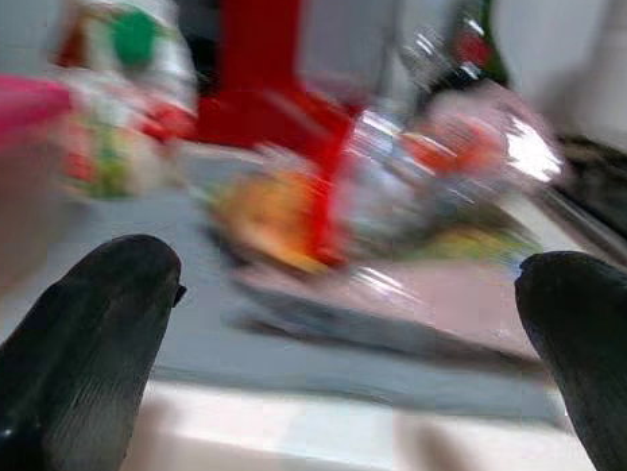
Measure the bag at (414, 196) to the surface at (96, 139), straight line. [inches]
Around 7.0 in, point to point.
Distance between the surface at (300, 124) and the surface at (274, 217) please
[inches]
Close to 11.4 in.
What's the distance to the surface at (300, 124) from the camera position in inches?
I'd say 18.2 in.
depth from camera for the surface at (469, 139)
[inches]
It's roughly 8.4 in from the lens.
